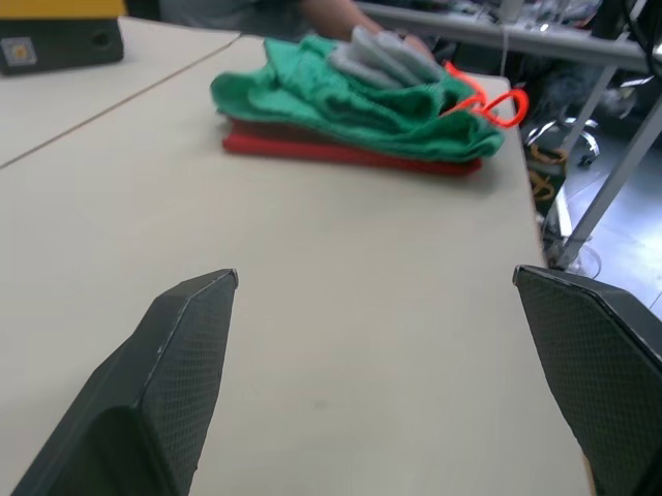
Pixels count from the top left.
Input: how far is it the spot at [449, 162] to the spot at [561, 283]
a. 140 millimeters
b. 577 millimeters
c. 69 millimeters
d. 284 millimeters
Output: d.
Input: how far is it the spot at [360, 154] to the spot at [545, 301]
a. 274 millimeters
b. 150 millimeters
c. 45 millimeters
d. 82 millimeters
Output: a.
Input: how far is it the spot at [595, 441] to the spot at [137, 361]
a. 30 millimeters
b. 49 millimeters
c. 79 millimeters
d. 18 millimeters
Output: c.
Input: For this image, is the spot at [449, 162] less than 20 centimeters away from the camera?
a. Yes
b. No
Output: b.
